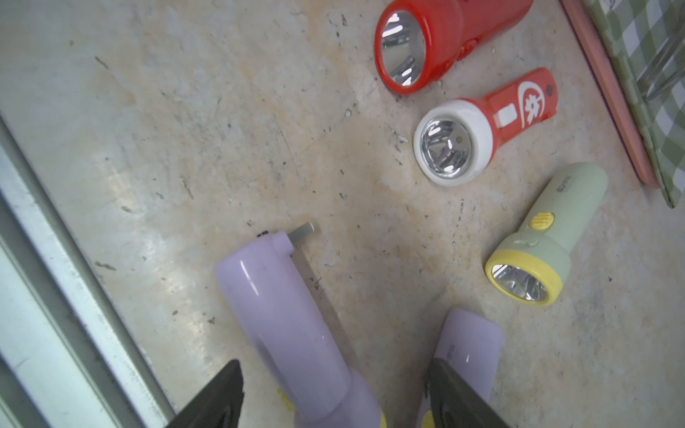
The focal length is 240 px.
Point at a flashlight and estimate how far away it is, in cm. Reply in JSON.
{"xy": [529, 263], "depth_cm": 16.1}
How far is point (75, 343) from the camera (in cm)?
11.4
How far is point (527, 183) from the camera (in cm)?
20.8
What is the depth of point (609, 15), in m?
0.22
